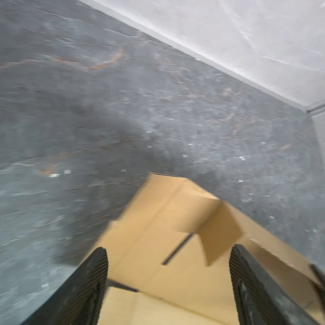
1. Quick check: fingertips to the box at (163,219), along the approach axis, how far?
about 8.7 cm
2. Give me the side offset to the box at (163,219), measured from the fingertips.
left: 0.5 cm
